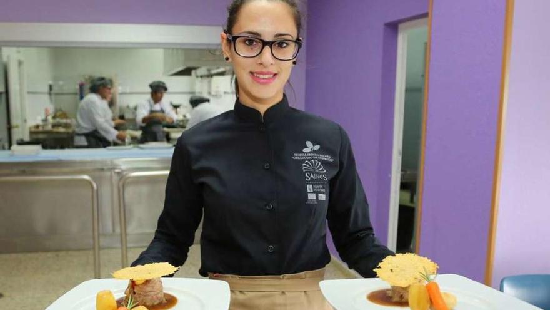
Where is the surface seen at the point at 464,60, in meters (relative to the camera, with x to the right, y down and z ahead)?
(0.94, -0.47, 2.34)

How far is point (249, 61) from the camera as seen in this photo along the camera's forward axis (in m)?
1.14

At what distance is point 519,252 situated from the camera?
216 centimetres

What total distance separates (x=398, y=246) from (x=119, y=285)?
12.3 ft

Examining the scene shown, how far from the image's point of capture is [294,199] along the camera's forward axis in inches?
47.4

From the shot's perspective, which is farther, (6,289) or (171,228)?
(6,289)

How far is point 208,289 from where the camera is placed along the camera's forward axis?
1009 millimetres

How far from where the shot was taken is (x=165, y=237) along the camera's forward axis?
4.10 ft

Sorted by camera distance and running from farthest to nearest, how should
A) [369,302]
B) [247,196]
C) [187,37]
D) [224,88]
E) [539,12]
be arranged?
[224,88] > [187,37] > [539,12] > [247,196] > [369,302]

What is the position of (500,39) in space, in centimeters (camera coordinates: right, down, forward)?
(99, -51, 209)

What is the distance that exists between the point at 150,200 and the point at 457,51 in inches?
135

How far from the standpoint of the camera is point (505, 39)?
80.7 inches

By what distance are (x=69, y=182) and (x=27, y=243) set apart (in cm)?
76

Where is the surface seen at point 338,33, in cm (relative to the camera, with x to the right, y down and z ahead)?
(56, -107, 418)

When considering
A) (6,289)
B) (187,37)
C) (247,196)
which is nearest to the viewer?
(247,196)

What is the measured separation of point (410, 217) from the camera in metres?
4.52

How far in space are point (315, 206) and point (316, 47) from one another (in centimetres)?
371

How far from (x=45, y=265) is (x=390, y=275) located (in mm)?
4172

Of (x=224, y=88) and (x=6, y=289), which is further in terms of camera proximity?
(x=224, y=88)

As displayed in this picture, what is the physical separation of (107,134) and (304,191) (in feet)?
16.3

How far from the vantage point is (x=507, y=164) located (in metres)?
2.13

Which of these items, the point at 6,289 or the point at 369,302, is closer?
the point at 369,302

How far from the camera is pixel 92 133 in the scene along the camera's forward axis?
5730 millimetres
